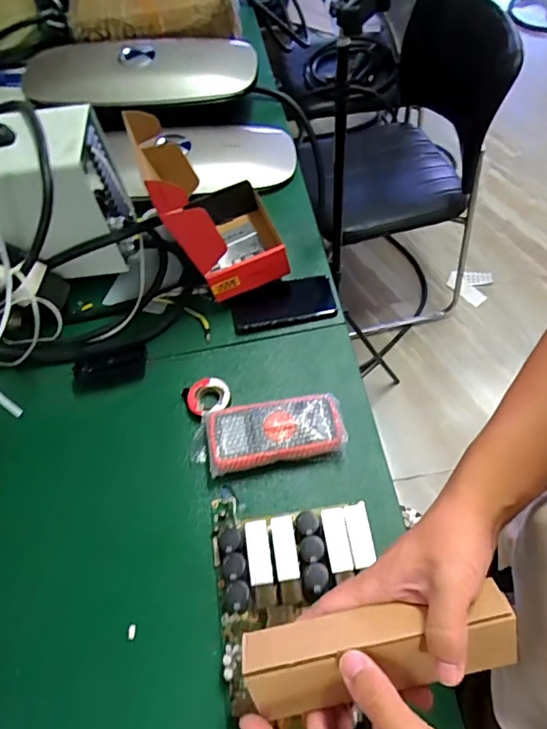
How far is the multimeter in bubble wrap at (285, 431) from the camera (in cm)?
69.8
